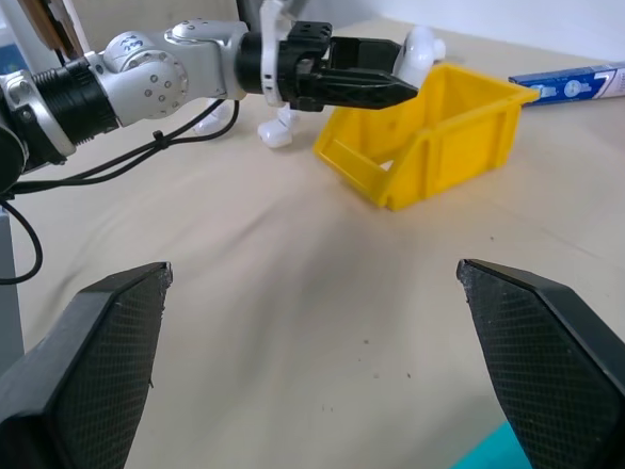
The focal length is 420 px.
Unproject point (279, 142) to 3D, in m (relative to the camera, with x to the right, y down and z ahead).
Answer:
(-0.039, -0.110, 0.502)

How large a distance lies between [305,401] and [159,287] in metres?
0.188

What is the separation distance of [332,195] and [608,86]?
371mm

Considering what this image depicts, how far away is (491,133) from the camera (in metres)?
0.398

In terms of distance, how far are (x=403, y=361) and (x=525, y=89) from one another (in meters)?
0.289

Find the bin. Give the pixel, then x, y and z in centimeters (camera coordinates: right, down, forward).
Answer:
[430, 134], at (9.6, -8.2, 35.0)

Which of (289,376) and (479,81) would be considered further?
(479,81)

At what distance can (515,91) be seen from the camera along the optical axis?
0.407m

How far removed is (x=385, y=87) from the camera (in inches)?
11.36

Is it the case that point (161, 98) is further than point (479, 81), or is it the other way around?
point (479, 81)

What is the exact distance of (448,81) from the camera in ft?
1.575

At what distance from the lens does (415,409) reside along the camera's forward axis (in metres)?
0.245

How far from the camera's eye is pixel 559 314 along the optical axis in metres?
0.070

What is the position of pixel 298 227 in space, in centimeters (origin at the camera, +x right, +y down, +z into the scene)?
(-1.4, -0.7, 39.4)

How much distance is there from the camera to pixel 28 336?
1.037 ft

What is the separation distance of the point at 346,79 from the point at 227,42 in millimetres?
94

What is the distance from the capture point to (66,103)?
0.272 metres

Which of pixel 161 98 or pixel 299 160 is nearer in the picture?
pixel 161 98
